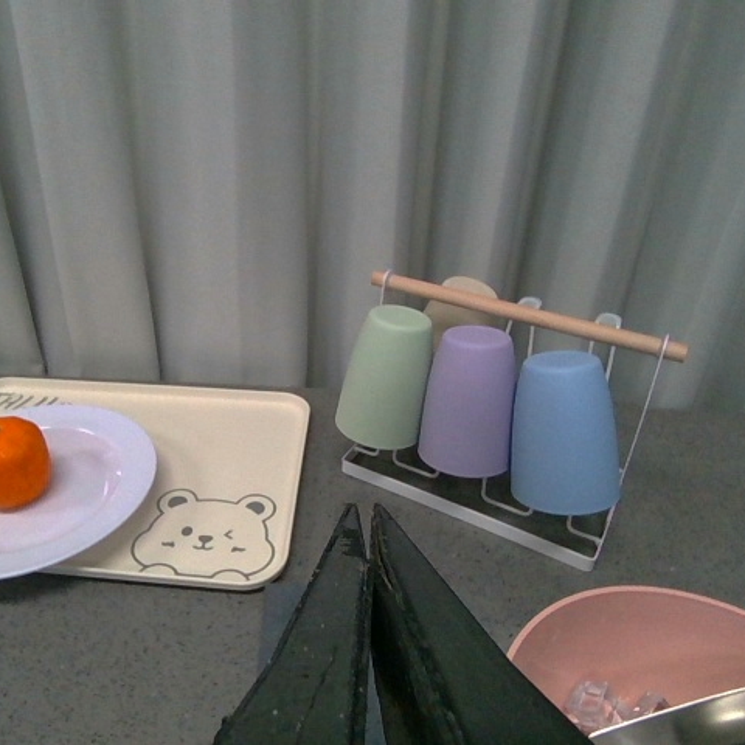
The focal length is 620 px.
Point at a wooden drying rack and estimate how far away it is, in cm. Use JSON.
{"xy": [660, 348], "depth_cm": 43.7}
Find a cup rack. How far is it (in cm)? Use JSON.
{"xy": [485, 503], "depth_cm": 54.0}
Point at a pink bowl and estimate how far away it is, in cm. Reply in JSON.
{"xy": [688, 647], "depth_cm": 34.6}
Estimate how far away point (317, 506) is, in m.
0.554
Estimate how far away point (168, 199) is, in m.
0.634
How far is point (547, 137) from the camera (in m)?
0.624
